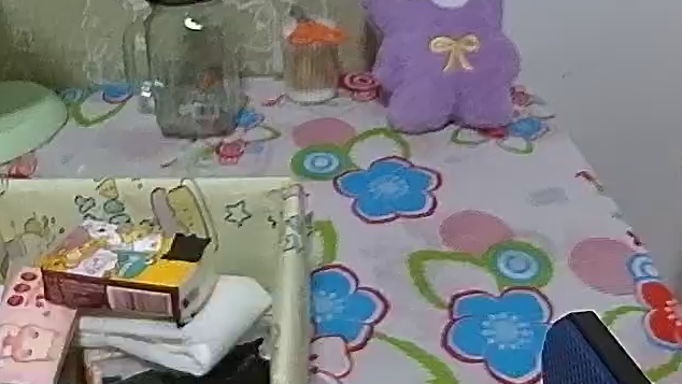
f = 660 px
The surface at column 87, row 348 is 5.6cm above the table.
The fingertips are 18.8cm off the table.
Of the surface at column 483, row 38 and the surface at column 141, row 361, the surface at column 483, row 38 is higher.
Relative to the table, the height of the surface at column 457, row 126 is 0.0cm.
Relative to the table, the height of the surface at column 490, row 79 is 4.5cm.
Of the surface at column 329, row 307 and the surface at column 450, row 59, the surface at column 450, row 59 is higher.
